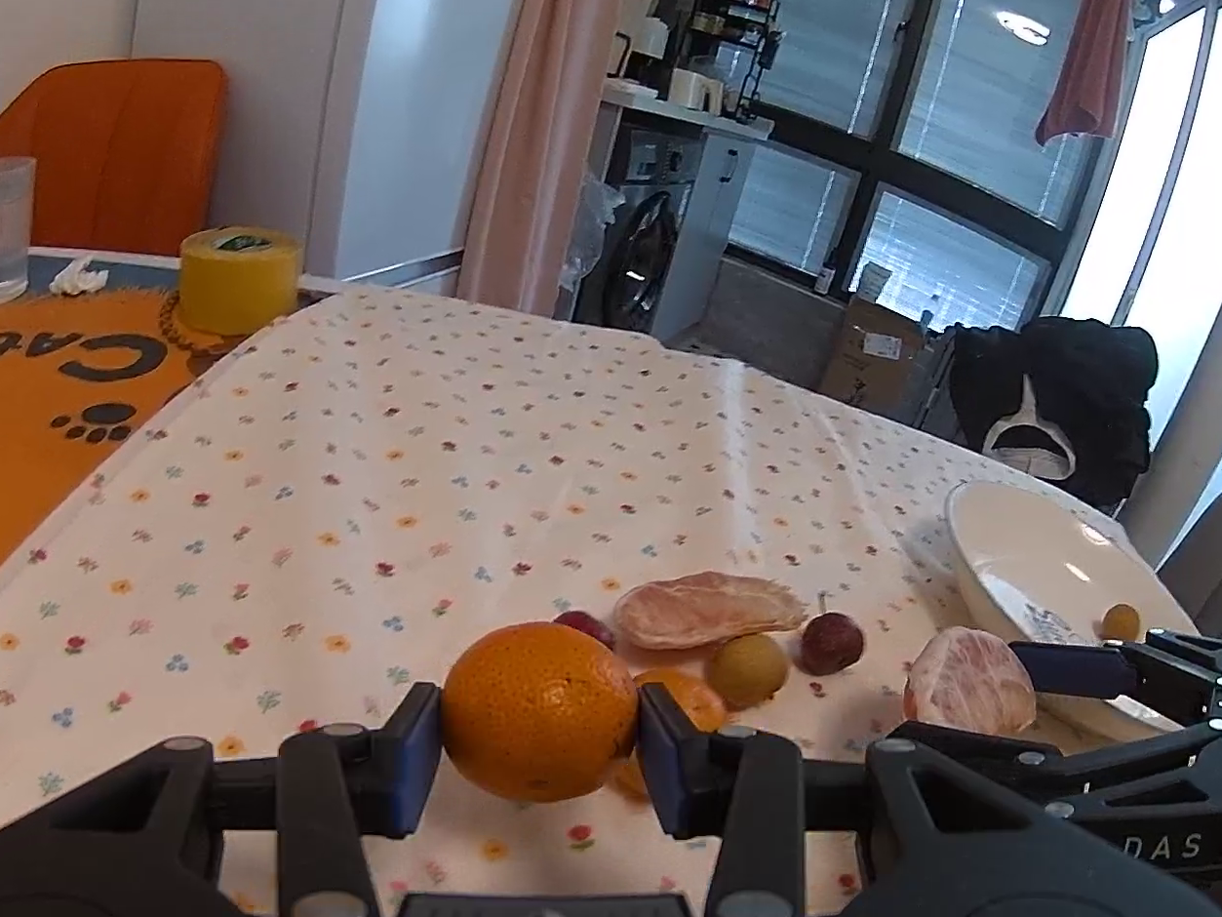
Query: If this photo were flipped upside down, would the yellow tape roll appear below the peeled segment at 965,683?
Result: yes
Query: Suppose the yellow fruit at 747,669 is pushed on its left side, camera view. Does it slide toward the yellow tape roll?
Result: no
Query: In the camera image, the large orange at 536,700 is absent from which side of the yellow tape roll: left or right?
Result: left
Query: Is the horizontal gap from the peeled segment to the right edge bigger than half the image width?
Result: no
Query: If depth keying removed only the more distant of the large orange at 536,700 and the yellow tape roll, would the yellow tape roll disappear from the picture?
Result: yes
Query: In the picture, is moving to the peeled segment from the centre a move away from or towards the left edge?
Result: away from
